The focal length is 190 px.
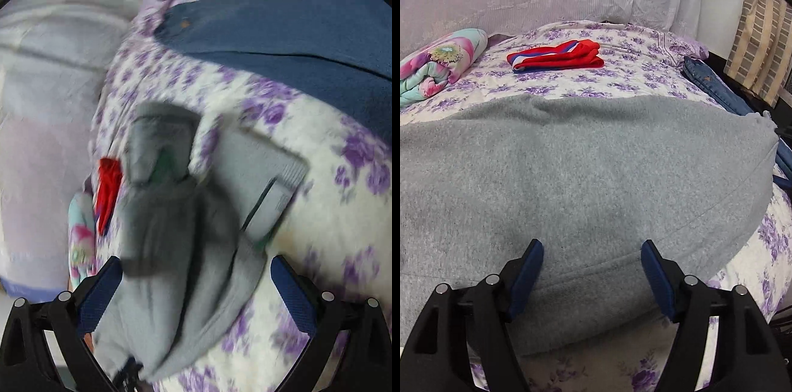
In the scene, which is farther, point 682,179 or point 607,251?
point 682,179

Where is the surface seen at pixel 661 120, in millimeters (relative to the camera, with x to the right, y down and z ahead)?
(78, -91, 199)

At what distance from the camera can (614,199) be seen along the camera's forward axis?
0.444 feet

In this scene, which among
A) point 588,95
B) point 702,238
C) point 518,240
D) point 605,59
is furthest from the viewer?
point 605,59

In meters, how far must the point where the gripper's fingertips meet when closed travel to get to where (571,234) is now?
0.022

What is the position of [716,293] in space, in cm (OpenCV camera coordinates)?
(5.7, 4.6, 6.5)

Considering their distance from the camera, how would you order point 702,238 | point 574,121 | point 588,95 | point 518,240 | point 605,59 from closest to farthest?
1. point 518,240
2. point 702,238
3. point 574,121
4. point 588,95
5. point 605,59

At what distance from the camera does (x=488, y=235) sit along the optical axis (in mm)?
102

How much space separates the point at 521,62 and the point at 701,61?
70.7cm

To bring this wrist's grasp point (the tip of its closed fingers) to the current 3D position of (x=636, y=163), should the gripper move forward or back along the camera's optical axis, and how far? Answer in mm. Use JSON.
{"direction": "forward", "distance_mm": 31}

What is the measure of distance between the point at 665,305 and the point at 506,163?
143mm

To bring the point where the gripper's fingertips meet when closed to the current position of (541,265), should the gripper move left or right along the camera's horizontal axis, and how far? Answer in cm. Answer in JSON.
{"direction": "left", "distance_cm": 2.9}

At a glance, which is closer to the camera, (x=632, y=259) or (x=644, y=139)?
(x=632, y=259)

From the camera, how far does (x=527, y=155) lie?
14.5 centimetres

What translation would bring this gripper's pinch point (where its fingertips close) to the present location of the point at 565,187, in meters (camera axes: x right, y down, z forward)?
(-0.019, -0.043, 0.005)

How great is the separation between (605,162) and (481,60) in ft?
1.941

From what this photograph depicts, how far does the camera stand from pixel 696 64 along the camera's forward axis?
517 millimetres

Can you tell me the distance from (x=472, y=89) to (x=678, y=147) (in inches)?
13.95

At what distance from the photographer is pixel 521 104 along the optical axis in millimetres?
170

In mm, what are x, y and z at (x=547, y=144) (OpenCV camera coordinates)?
(-43, -47, 159)

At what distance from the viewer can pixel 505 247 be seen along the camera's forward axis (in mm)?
101

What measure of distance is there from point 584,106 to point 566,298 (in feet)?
0.584

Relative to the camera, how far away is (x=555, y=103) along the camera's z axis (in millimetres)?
177

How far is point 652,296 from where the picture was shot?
0.328 ft

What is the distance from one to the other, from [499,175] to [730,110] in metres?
0.572

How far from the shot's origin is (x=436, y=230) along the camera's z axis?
0.089 m

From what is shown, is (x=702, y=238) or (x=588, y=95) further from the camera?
(x=588, y=95)
